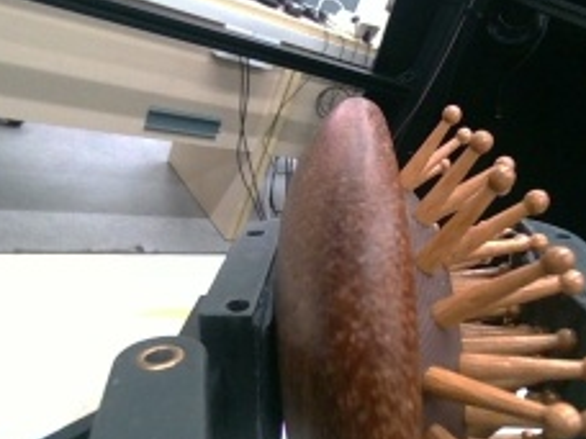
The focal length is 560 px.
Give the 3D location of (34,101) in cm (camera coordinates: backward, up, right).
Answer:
(-138.4, 27.9, -60.6)

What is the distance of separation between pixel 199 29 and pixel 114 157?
1.102 metres

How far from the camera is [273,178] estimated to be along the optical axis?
5.967ft

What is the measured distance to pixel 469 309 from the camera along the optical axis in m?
0.088

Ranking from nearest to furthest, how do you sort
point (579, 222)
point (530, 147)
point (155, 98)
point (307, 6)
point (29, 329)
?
point (29, 329) < point (579, 222) < point (530, 147) < point (155, 98) < point (307, 6)

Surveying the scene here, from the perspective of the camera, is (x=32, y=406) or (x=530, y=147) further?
(x=530, y=147)

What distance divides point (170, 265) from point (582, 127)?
1.118 m

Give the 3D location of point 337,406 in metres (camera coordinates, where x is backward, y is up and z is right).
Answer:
(-0.065, -0.022, 0.005)

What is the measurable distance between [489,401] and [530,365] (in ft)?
0.037

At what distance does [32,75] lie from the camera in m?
1.343

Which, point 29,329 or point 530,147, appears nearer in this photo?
point 29,329

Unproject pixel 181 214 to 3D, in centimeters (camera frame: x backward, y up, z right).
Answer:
(-191.6, 1.6, -36.9)

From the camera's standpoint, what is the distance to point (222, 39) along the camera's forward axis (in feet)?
3.766

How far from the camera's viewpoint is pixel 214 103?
1.572m

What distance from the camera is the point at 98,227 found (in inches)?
66.59

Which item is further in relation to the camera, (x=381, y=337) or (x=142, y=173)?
(x=142, y=173)

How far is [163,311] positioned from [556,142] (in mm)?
1186

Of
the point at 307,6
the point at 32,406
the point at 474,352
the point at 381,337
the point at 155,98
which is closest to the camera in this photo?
the point at 381,337

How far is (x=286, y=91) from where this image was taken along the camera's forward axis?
1638 mm

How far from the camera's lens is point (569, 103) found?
1307mm

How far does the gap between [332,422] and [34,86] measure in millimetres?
1467

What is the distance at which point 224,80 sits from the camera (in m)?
1.542

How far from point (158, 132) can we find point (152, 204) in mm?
404
